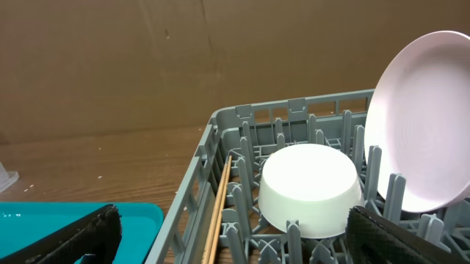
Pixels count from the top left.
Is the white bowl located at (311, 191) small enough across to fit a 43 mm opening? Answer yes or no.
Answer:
No
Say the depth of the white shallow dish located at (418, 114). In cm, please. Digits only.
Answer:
26.1
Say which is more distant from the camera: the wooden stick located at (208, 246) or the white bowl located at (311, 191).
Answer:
wooden stick
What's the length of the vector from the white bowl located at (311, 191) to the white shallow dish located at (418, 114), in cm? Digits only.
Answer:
15.7
